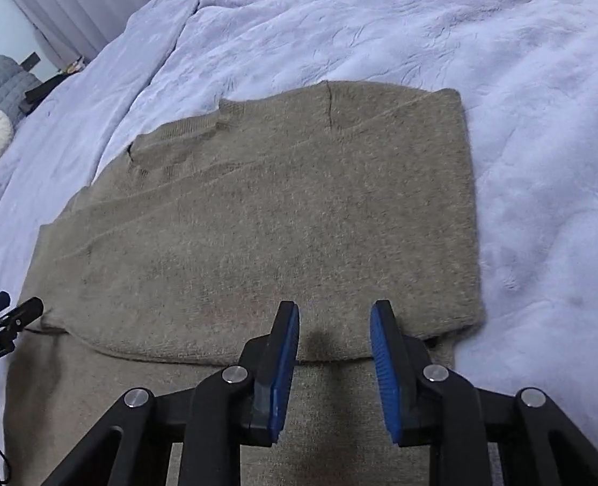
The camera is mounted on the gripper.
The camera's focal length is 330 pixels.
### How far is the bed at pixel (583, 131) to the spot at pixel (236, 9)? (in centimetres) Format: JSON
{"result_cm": 48.4}

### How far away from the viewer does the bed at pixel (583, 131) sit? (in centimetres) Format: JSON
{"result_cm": 12.0}

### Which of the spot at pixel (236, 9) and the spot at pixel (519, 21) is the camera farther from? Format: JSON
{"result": "spot at pixel (236, 9)"}

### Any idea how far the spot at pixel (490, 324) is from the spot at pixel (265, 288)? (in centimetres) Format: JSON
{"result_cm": 11.2}

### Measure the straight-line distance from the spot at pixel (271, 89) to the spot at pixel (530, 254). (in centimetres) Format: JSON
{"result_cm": 24.4}

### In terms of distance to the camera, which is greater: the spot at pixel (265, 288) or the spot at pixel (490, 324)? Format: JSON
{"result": "spot at pixel (265, 288)"}

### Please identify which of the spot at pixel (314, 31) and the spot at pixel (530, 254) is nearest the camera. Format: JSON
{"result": "spot at pixel (530, 254)"}

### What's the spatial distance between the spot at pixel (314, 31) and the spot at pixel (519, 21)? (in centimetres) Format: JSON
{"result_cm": 20.0}

